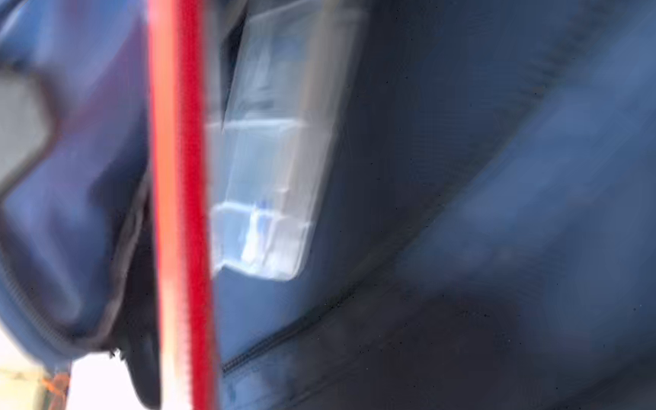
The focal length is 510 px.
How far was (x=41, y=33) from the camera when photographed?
11.6cm

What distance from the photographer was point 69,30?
0.390 ft

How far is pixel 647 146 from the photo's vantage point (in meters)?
0.12

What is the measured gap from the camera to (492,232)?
13.4cm

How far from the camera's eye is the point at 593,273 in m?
0.12

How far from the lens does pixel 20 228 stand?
132 mm

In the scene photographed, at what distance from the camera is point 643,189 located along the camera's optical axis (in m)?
0.12

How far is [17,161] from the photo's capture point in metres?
0.11

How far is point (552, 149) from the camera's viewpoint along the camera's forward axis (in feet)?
0.41

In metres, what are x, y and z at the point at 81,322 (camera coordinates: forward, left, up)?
(0.157, 0.083, -0.036)
